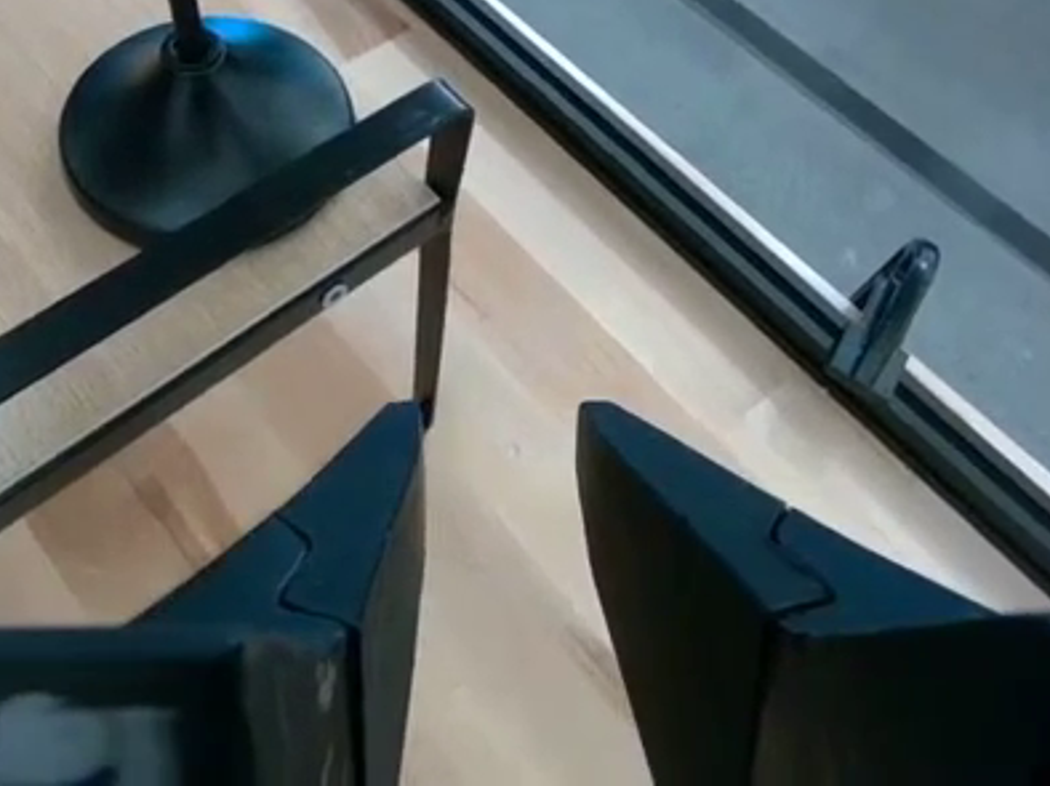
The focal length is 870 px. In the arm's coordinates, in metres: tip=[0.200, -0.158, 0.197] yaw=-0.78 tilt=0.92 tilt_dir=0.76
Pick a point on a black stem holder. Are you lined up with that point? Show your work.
Black stem holder: pixel (211, 97)
Going straight down, the gripper lands at: (448, 694)
Gap right in the image: about -0.058 m
Gap up in the image: about 0.097 m
Image right, in the arm's axes = (cos(yaw), sin(yaw)) = (cos(-0.78), sin(-0.78)) = (0.711, -0.703)
Image up, in the arm's axes = (-sin(yaw), cos(yaw)) = (0.703, 0.711)
Move = gap right * image right + gap up * image up = -0.058 * (0.711, -0.703) + 0.097 * (0.703, 0.711) = (0.027, 0.110) m
New position = tip + move = (0.200, -0.158) + (0.027, 0.110) = (0.227, -0.048) m
Length of the move = sqrt(0.027^2 + 0.110^2) = 0.113 m
Lined up (within 0.02 m)? 0.113 >= 0.02, so no
